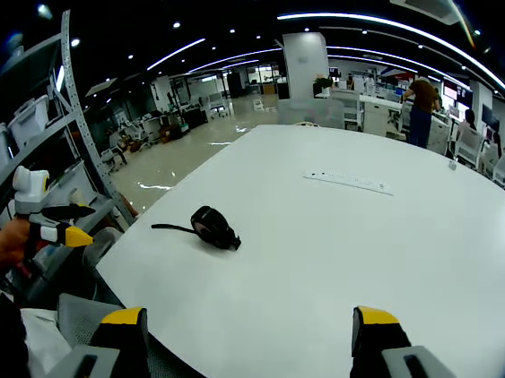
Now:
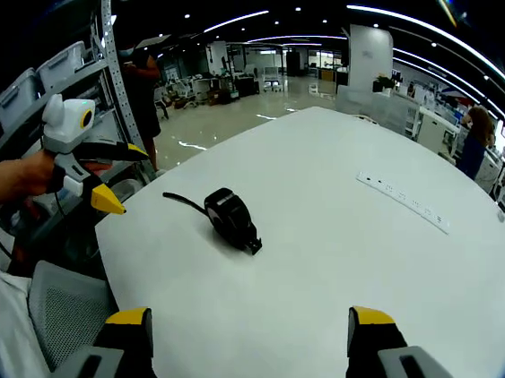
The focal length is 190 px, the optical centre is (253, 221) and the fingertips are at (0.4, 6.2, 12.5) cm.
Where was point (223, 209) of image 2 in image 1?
[207, 220]
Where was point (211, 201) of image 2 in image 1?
[196, 217]
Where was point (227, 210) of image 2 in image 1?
[210, 221]
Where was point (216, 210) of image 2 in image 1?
[202, 222]
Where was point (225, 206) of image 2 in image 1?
[207, 218]
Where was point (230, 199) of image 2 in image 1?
[210, 212]
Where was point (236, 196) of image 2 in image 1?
[213, 209]
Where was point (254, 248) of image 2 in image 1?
[236, 245]
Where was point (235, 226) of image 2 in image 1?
[219, 230]
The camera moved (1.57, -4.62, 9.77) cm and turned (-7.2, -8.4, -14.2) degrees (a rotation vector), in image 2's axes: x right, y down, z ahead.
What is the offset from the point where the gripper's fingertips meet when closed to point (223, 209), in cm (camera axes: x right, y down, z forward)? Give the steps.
In image 1: (207, 220)
Lens distortion: small
Without the rotation = (207, 220) rotated by (7.2, 8.4, 14.2) degrees = (240, 189)
Shift in y = 189 - 209 = -20 px
Pixels from centre = 189 - 221 = -32 px
Depth = (focal length * move down - pixels from centre * move ahead) / shift = (190 * (-4.62) - (-32) * 9.77) / (-20) = (-877.8 - (-312.64)) / (-20) = -565.16 / (-20) = 28.3 cm
Right of the camera = (x - centre x) * depth / focal length = (223 - 253) * 28.3 / 190 = -4.5 cm
Down from the camera = (y - centre y) * depth / focal length = (209 - 221) * 28.3 / 190 = -1.8 cm
Offset = (right, down, depth) - fingertips = (-4.5, -1.8, 28.3) - (0.4, 6.2, 12.5) = (-4.9, -8.0, 15.8) cm
Would the fingertips close on that exact spot? no
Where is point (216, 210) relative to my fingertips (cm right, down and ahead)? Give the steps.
In image 1: (202, 222)
Lens distortion: small
Without the rotation = (202, 222) rotated by (7.2, 8.4, 14.2) degrees = (235, 190)
Shift in y = 190 - 210 = -20 px
Pixels from centre = 190 - 221 = -31 px
Depth = (focal length * move down - pixels from centre * move ahead) / shift = (190 * (-4.62) - (-31) * 9.77) / (-20) = (-877.8 - (-302.87)) / (-20) = -574.93 / (-20) = 28.7 cm
Right of the camera = (x - centre x) * depth / focal length = (216 - 253) * 28.7 / 190 = -5.6 cm
Down from the camera = (y - centre y) * depth / focal length = (210 - 221) * 28.7 / 190 = -1.7 cm
Offset = (right, down, depth) - fingertips = (-5.6, -1.7, 28.7) - (0.4, 6.2, 12.5) = (-6.0, -7.9, 16.2) cm
Would the fingertips close on that exact spot? no
